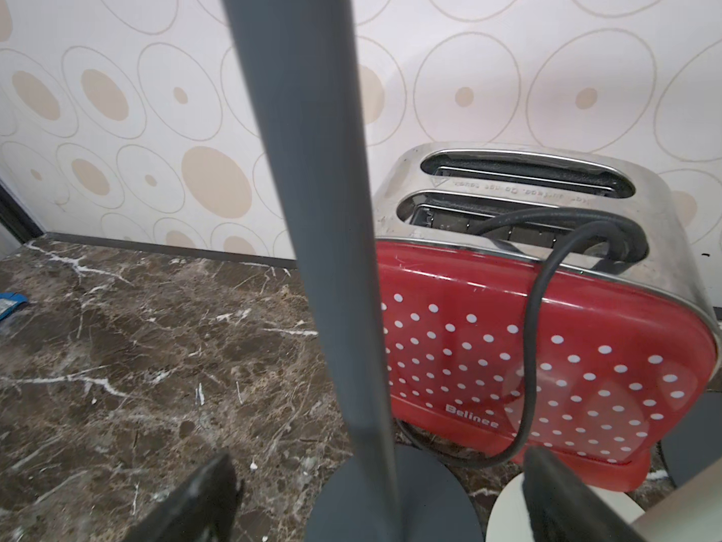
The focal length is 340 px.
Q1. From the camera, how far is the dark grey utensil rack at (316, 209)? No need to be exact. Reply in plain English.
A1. The dark grey utensil rack at (316, 209) lies at roughly 6 cm from the camera.

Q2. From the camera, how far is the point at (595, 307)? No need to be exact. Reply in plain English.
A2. The point at (595, 307) lies at roughly 17 cm from the camera.

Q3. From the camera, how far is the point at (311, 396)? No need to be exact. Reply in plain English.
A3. The point at (311, 396) lies at roughly 36 cm from the camera.

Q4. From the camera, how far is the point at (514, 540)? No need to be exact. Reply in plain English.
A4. The point at (514, 540) lies at roughly 25 cm from the camera.

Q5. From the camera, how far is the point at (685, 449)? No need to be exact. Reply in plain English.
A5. The point at (685, 449) lies at roughly 28 cm from the camera.

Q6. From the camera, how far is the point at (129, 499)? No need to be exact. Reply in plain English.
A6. The point at (129, 499) lies at roughly 31 cm from the camera.

